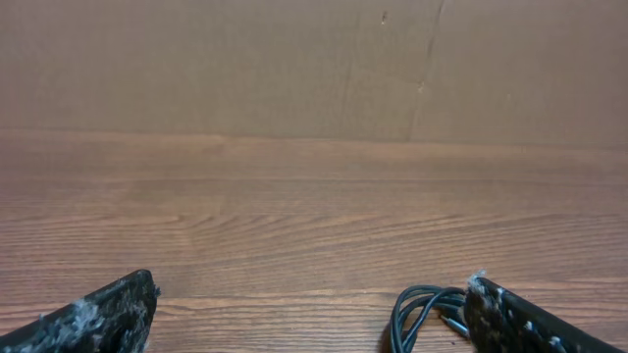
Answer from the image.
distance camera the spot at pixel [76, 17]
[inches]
19.1 in
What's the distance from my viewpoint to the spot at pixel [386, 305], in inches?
11.8 in
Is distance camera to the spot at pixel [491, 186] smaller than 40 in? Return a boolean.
true
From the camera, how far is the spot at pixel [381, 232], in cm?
39.3 cm
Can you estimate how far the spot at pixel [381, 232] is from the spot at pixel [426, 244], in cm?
5.5 cm
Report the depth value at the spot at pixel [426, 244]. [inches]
15.0 in
